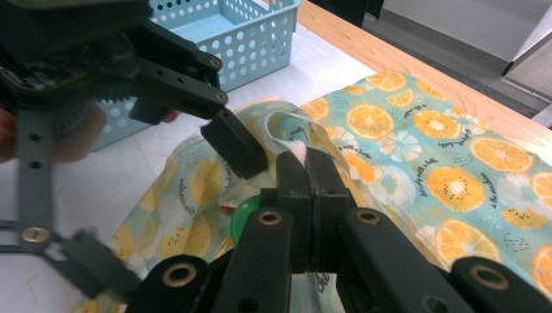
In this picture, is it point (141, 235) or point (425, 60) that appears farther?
point (425, 60)

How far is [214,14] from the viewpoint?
474 millimetres

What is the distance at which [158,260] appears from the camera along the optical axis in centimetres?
17.5

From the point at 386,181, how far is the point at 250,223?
0.22 m

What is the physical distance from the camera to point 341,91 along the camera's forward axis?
335 millimetres

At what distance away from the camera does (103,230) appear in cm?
24.4

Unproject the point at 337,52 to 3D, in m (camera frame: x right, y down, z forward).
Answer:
(0.090, -0.149, 0.403)

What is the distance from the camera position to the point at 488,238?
0.738 feet

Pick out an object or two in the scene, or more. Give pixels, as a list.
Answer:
- green lid (244,218)

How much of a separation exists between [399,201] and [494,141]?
12.8 centimetres

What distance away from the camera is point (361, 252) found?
62mm

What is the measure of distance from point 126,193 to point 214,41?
17.3cm

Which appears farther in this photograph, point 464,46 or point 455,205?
point 464,46

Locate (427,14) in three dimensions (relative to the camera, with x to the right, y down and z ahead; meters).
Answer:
(0.819, -0.760, 1.500)

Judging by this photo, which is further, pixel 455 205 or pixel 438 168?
pixel 438 168

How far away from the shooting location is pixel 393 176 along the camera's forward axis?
0.27 meters

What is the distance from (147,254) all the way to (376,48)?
0.42 metres

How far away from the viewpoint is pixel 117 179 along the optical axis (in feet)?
0.91
